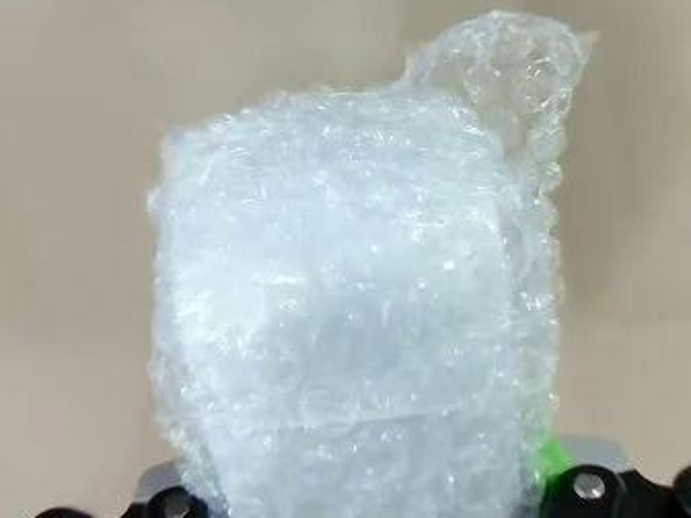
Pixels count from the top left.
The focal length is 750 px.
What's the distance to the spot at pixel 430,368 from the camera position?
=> Close to 0.099 metres.
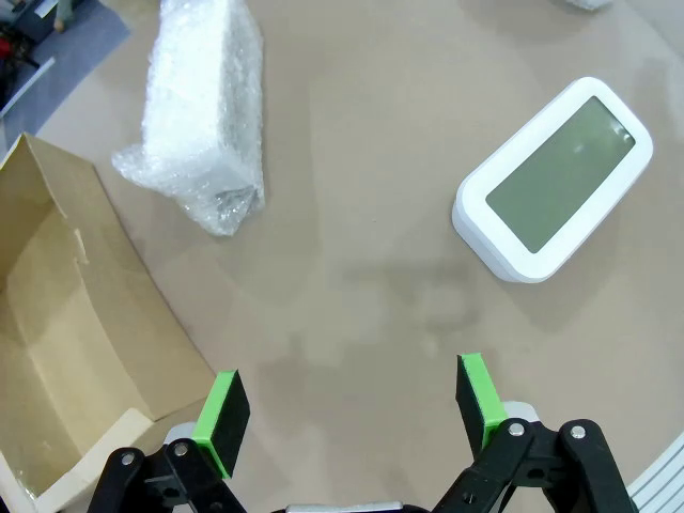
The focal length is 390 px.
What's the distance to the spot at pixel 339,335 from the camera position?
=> Close to 0.248 metres.
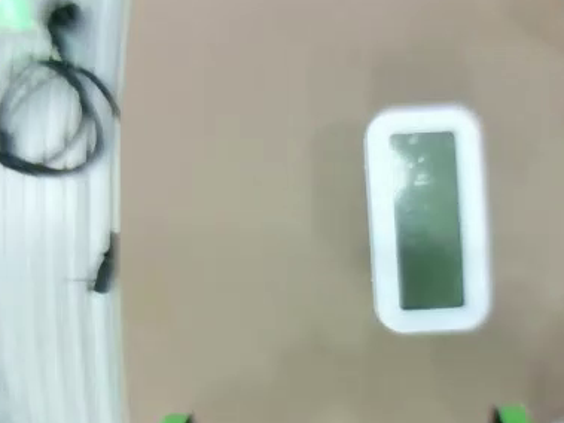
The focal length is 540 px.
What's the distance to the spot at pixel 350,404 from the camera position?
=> Close to 0.369 metres.
